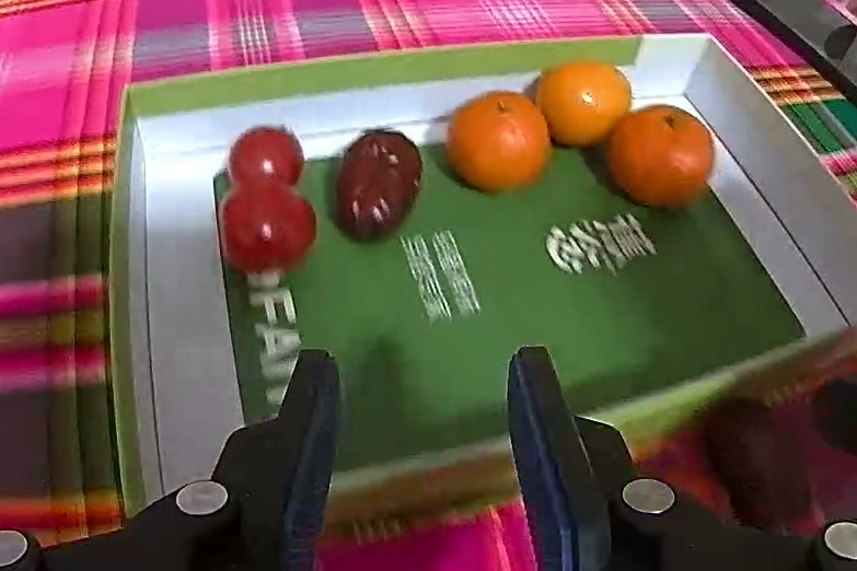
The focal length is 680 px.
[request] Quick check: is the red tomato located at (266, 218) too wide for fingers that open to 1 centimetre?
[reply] yes
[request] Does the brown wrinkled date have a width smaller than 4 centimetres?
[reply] yes
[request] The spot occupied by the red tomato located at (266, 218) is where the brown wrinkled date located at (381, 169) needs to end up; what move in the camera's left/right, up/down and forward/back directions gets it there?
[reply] left 3.4 centimetres, down 1.5 centimetres, back 1.9 centimetres
